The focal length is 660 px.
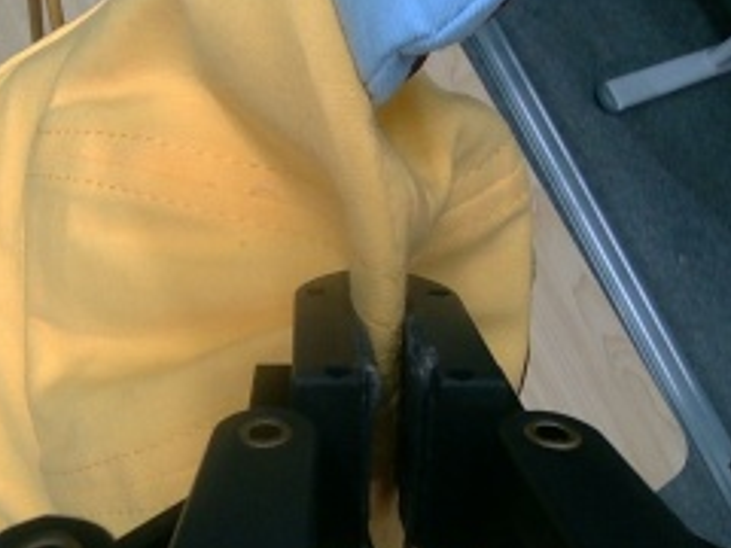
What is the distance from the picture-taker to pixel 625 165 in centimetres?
150.1

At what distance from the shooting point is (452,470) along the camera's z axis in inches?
3.19

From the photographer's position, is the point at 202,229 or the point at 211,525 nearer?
the point at 211,525

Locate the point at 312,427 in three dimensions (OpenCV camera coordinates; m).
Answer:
(-0.006, 0.017, 0.073)

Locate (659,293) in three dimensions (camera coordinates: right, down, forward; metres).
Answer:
(0.604, 0.043, 1.430)

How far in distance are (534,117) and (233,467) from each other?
146.5 centimetres

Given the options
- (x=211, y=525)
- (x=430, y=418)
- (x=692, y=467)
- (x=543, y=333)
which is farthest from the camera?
(x=692, y=467)

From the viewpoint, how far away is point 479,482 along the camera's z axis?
0.08 m

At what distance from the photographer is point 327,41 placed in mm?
94

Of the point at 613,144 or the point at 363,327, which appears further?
the point at 613,144

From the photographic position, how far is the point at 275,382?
90 millimetres

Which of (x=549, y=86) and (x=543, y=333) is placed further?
(x=549, y=86)

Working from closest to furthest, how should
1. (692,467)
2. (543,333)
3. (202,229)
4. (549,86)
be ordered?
(202,229) → (543,333) → (692,467) → (549,86)

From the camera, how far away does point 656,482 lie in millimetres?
526

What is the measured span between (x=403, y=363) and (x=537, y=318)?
0.45 meters

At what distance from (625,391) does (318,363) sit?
0.51 m

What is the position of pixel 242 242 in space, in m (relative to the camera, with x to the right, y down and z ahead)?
(-0.025, -0.006, 0.134)

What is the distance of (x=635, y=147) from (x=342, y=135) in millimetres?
1573

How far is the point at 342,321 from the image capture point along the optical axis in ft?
0.31

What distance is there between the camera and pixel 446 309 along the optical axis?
0.330 feet

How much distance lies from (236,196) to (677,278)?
1493mm

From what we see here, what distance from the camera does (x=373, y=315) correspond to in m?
0.10

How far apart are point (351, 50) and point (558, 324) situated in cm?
47.2
